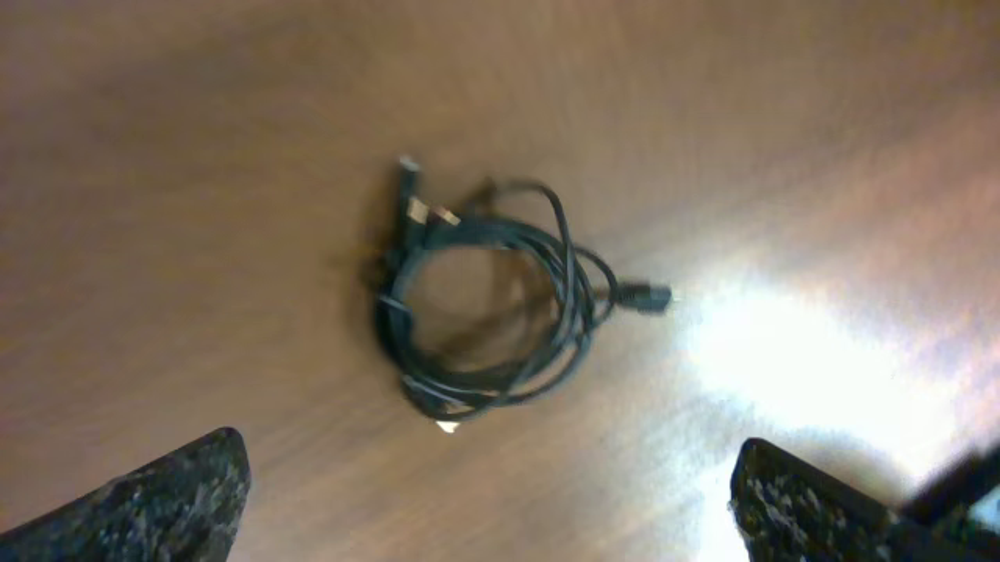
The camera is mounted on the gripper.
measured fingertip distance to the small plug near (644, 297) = 0.302 metres
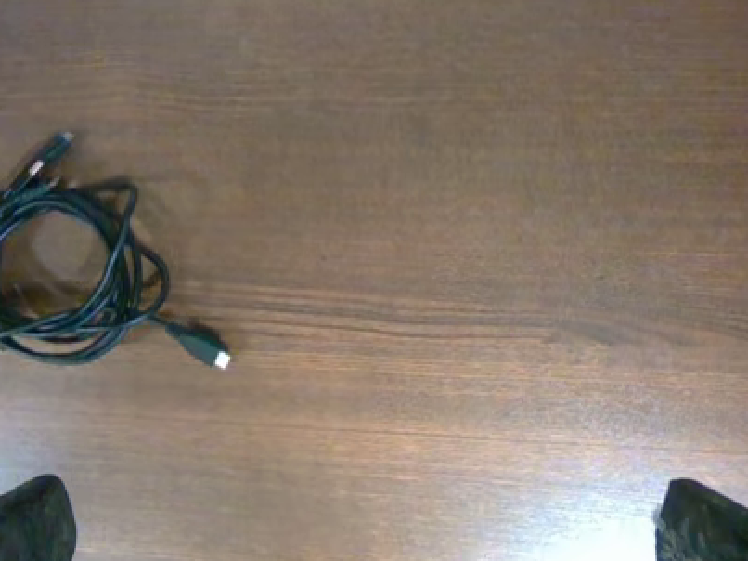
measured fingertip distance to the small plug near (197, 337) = 0.374 metres
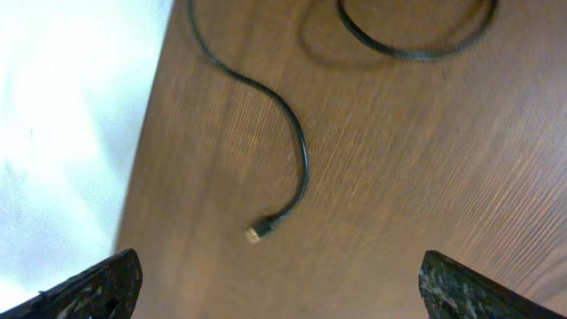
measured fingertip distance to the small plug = 0.209 metres
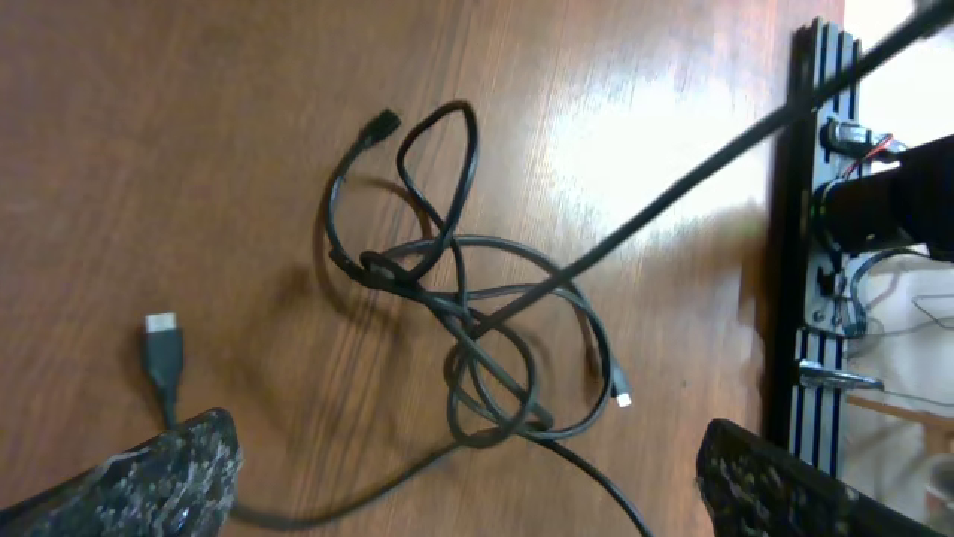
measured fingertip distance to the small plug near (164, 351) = 0.252 metres
